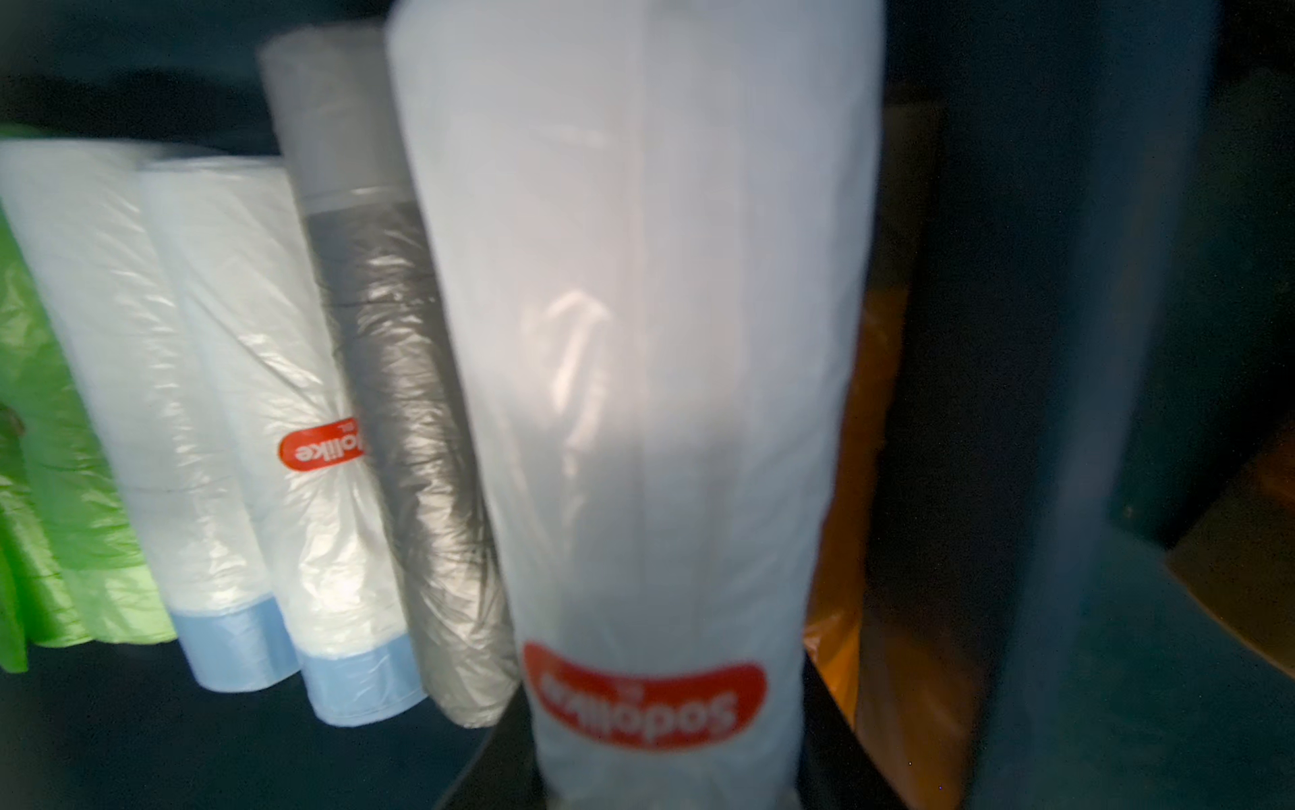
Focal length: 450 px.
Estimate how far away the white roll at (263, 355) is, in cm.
11.0
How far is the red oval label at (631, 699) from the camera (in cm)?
6.2
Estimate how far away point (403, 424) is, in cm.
10.3
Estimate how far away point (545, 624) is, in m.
0.061
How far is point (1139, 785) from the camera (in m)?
0.148
